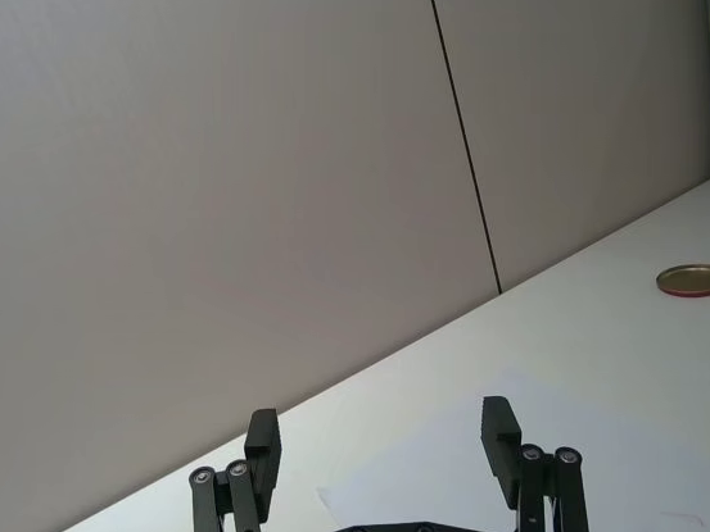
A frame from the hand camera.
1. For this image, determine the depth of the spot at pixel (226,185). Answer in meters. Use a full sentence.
The distance from the camera to the spot at pixel (226,185) is 0.443 m.
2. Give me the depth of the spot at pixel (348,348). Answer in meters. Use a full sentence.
Relative to the camera, the spot at pixel (348,348) sits at a depth of 0.528 m.
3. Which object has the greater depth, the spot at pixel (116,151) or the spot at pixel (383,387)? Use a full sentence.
Of the spot at pixel (116,151) and the spot at pixel (383,387), the more remote from the camera is the spot at pixel (383,387).
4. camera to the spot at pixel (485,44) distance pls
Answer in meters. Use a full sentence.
Relative to the camera, the spot at pixel (485,44) sits at a depth of 0.556 m.
